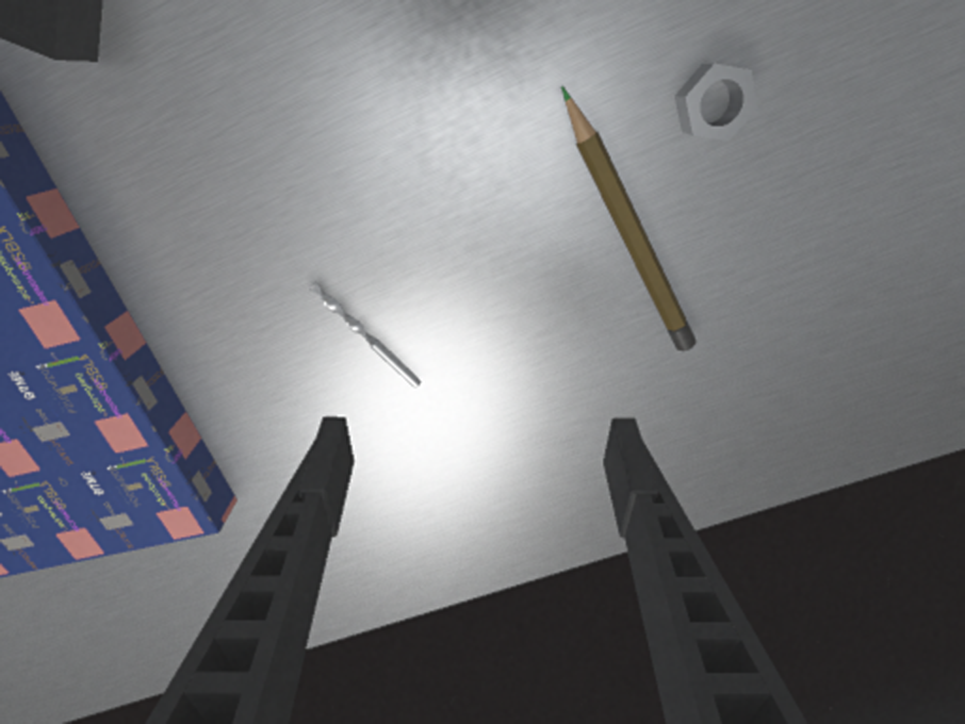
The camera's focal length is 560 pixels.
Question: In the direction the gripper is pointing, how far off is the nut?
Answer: 13.5 centimetres.

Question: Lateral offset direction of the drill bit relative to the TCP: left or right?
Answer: Left, as far as I can tell.

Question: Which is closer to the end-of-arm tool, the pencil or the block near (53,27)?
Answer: the pencil

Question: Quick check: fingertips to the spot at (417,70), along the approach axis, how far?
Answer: Approx. 14.3 centimetres.

